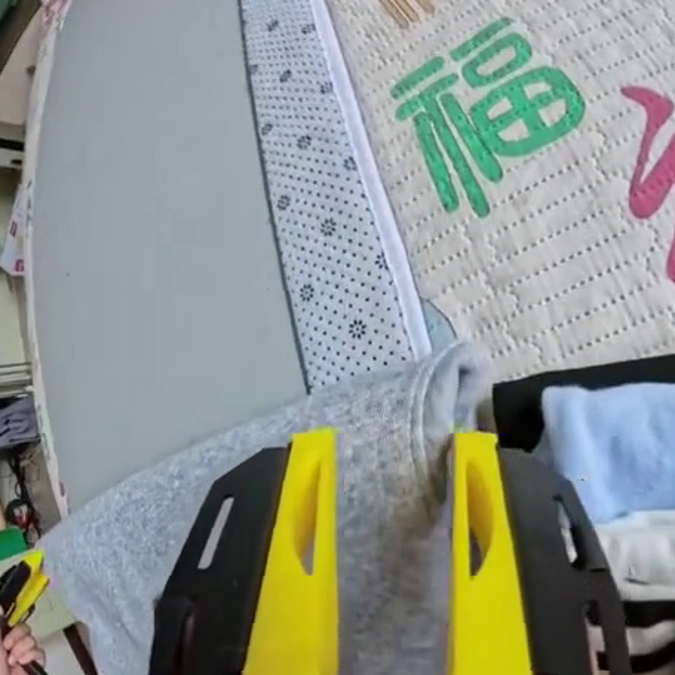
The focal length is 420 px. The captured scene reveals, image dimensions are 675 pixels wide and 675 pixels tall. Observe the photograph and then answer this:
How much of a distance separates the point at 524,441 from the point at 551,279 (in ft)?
0.30

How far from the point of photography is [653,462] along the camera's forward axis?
0.14 m

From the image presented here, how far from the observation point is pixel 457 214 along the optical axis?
9.59 inches

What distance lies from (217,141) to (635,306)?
327 mm

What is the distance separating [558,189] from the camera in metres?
0.21

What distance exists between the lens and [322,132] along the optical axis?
0.924 ft

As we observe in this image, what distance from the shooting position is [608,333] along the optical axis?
193mm

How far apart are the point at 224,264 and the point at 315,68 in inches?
6.35

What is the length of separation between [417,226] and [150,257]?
9.90 inches

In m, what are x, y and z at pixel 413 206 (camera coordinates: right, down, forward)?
(0.045, -0.083, 0.258)

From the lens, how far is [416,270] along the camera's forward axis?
254 millimetres

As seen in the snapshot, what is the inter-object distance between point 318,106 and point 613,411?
10.65 inches

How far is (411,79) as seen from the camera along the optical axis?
26.2 cm

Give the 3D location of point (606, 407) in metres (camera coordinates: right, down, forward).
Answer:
(0.115, 0.025, 0.154)

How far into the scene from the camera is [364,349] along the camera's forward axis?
0.25 m

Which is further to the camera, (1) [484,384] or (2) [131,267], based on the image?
(2) [131,267]

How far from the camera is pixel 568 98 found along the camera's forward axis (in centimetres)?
20.9

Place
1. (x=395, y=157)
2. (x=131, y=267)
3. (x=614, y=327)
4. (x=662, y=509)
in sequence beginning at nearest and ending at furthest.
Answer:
(x=662, y=509) → (x=614, y=327) → (x=395, y=157) → (x=131, y=267)

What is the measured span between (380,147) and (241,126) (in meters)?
0.12

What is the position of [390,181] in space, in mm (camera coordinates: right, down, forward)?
(32, -102, 266)

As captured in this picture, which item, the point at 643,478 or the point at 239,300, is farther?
the point at 239,300

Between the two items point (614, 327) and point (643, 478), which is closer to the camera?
point (643, 478)

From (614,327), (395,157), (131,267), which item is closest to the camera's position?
(614,327)
